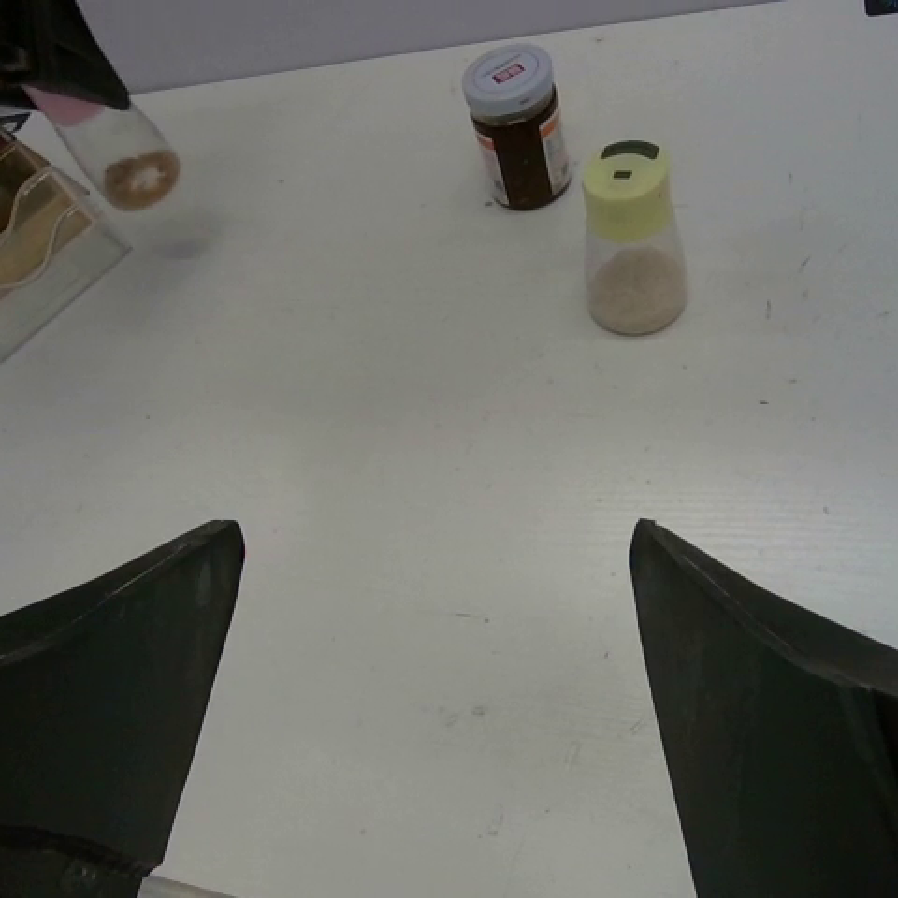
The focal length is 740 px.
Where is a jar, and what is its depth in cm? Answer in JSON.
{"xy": [511, 94], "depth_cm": 47.4}
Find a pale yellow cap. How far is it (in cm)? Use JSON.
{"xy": [627, 204], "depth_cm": 38.5}
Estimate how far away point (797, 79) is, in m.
0.545
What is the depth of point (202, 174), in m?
0.688
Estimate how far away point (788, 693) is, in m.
0.080
